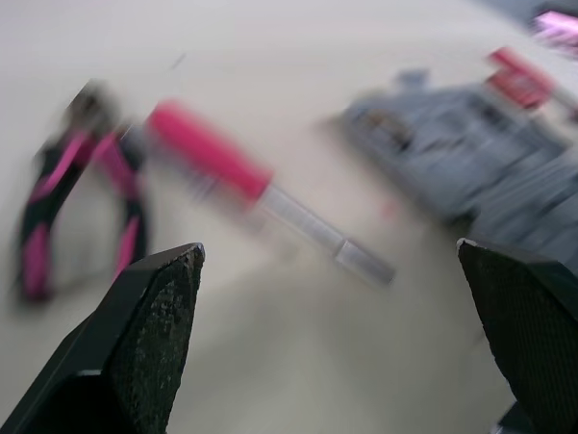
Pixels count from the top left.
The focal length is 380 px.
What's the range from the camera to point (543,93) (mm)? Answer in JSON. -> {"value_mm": 460}
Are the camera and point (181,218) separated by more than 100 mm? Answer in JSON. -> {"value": true}
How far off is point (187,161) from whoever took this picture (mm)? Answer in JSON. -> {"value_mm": 219}
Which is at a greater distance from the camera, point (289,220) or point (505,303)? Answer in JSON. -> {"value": "point (289,220)"}
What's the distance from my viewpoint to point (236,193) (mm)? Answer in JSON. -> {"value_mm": 214}
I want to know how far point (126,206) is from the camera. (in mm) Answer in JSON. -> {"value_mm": 179}
